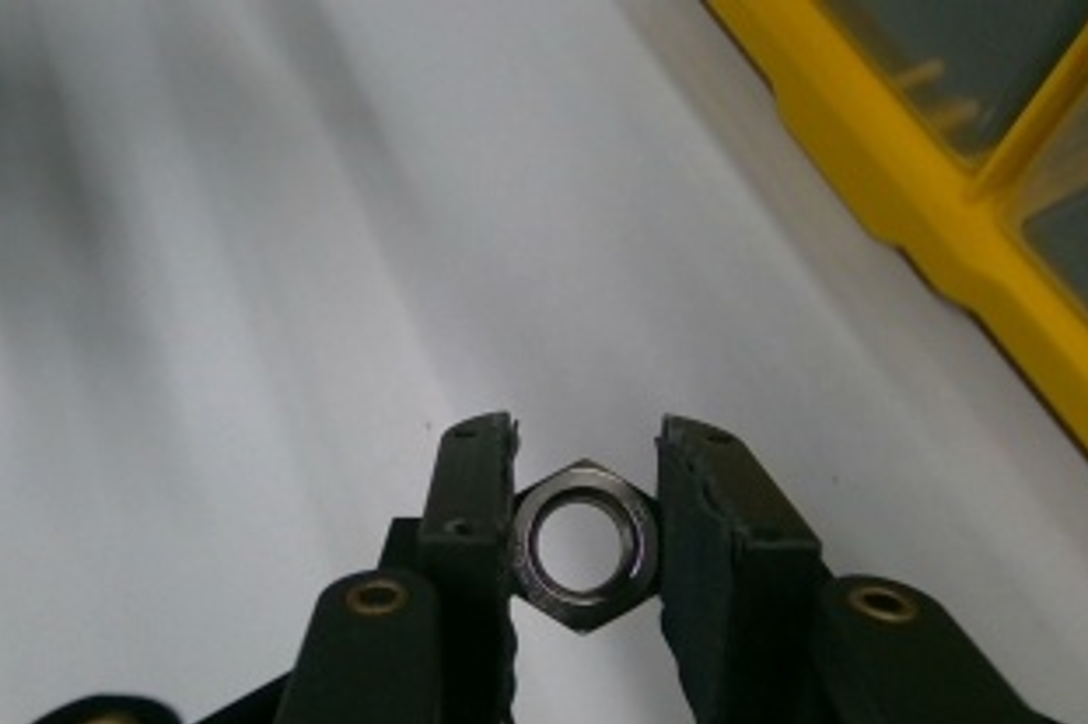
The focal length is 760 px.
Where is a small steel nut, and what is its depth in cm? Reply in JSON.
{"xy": [585, 484], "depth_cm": 9.2}
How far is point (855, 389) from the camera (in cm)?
19.8
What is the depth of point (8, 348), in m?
0.227
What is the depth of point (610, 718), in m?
0.174
